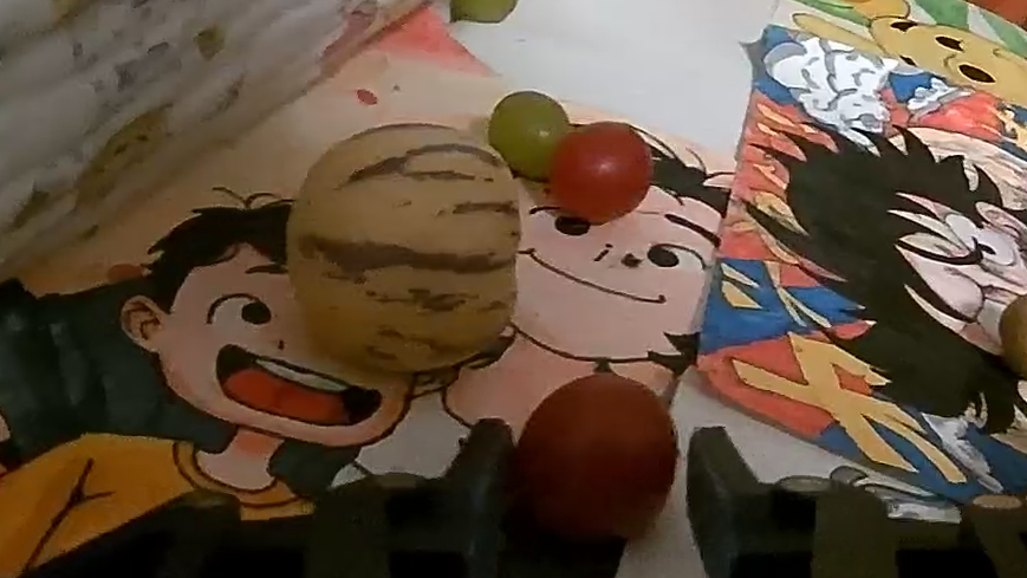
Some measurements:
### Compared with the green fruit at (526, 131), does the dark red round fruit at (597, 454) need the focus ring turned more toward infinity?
no

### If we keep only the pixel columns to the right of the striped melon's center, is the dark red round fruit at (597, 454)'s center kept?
yes

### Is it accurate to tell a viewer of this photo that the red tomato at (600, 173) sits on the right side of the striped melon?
yes

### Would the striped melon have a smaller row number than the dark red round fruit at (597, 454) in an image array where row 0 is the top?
yes

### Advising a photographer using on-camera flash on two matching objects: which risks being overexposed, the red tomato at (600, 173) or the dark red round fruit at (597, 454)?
the dark red round fruit

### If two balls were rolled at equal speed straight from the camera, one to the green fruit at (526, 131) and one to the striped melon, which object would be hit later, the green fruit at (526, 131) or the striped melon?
the green fruit

